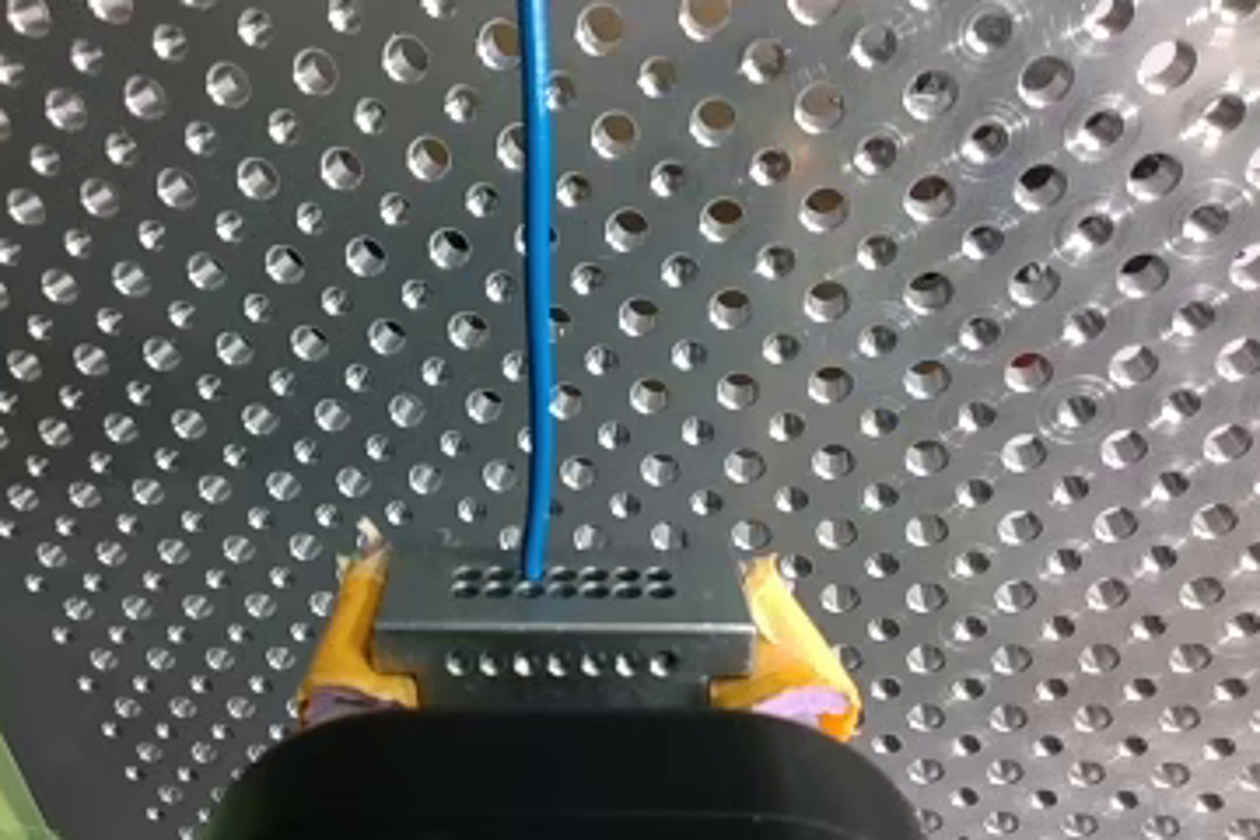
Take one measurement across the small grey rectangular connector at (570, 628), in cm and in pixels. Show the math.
Physical size ~ 4.3 cm
Edge pixels: (376, 628), (754, 628)
Apparent size = 754 - 376 = 378 px
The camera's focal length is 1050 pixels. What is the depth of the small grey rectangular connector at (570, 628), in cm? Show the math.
Depth = focal length * physical size / apparent size = 1050 * 4.3 / 378 = 11.9 cm
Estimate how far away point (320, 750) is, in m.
0.09
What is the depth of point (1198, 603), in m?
0.25
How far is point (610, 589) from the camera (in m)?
0.13
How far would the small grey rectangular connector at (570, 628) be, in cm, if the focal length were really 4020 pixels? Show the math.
Depth = focal length * physical size / apparent size = 4020 * 4.3 / 378 = 45.7 cm
